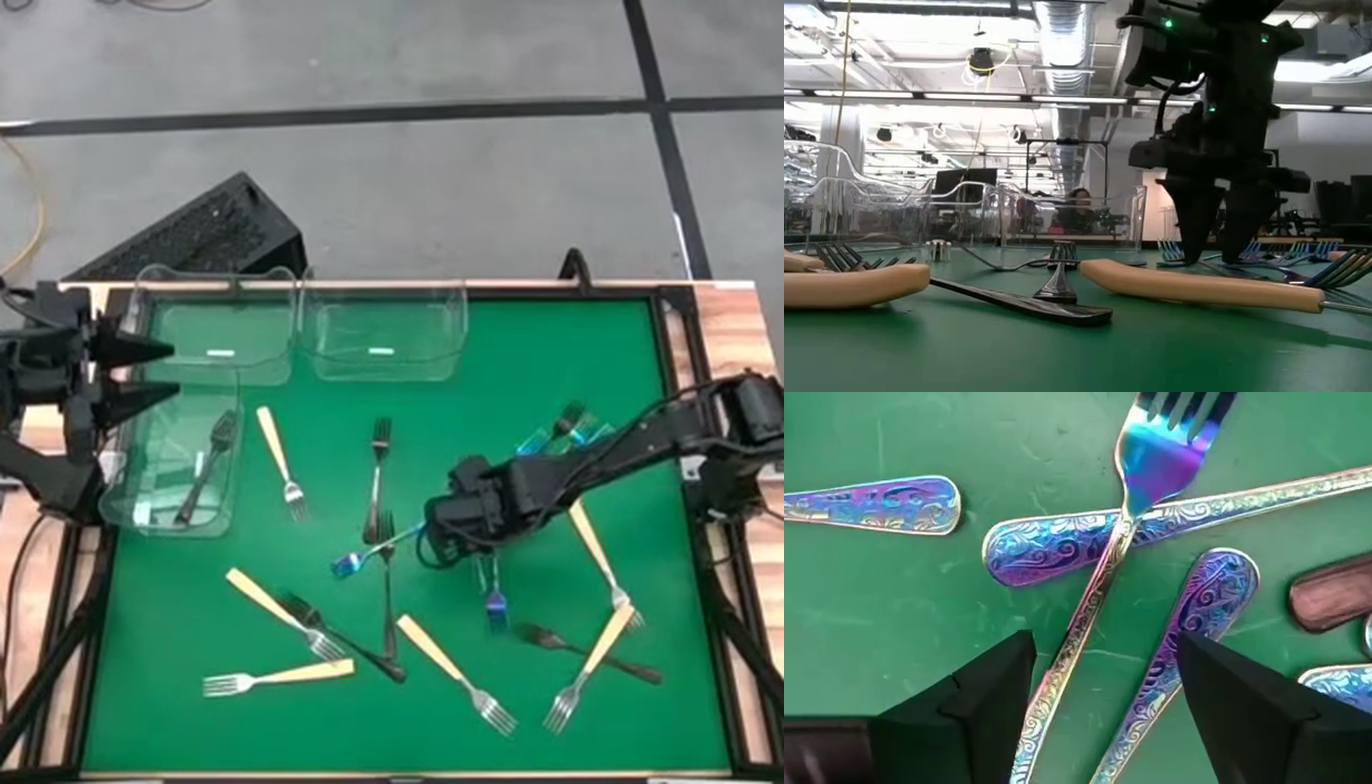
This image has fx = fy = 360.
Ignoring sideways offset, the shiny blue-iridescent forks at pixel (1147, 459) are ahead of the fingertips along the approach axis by 0.012 metres.
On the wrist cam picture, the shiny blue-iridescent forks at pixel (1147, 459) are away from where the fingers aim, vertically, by 0.053 metres up.
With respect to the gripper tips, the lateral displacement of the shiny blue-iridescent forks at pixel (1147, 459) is 0.010 metres right.
